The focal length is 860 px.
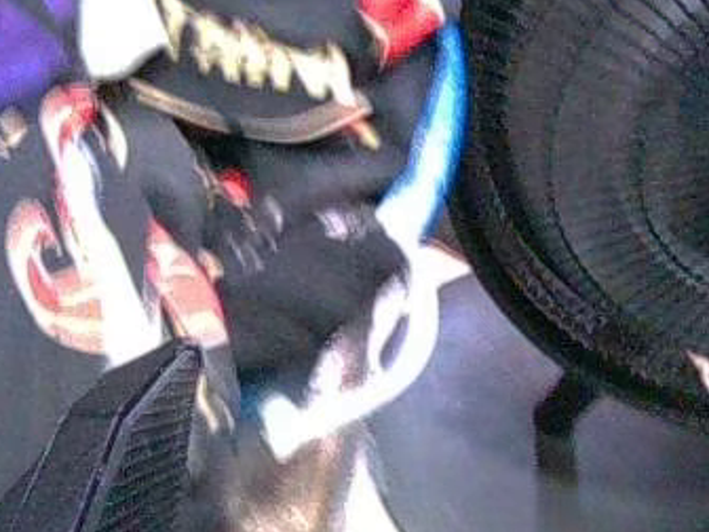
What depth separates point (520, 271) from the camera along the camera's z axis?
0.455 meters

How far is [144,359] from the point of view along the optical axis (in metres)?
0.103

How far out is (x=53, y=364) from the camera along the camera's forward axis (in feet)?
0.620

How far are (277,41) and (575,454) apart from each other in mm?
581

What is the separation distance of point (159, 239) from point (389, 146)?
0.091 metres

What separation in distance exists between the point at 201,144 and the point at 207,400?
0.308 feet

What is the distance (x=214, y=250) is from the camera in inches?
9.26

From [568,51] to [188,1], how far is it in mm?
181

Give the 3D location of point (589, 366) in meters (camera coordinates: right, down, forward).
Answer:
(0.131, 0.056, 0.478)

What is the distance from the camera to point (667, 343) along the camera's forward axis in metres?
0.466

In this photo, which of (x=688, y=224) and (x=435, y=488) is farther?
(x=435, y=488)

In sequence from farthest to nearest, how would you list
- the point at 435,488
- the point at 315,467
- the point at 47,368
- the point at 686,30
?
the point at 435,488
the point at 315,467
the point at 686,30
the point at 47,368

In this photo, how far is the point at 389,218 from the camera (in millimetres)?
267

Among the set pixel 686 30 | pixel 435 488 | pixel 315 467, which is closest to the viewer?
pixel 686 30

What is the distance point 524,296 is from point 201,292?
0.906 feet

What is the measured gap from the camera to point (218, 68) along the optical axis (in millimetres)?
281

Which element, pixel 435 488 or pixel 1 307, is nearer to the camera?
pixel 1 307

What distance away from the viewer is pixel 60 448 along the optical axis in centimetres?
8.4

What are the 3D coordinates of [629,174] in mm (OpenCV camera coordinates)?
(132, -44, 410)

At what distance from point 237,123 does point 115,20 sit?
0.048 metres

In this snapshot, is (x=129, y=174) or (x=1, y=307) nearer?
(x=1, y=307)

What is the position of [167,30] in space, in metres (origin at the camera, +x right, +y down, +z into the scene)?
(-0.059, -0.075, 0.273)

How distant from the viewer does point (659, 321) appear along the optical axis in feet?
1.509
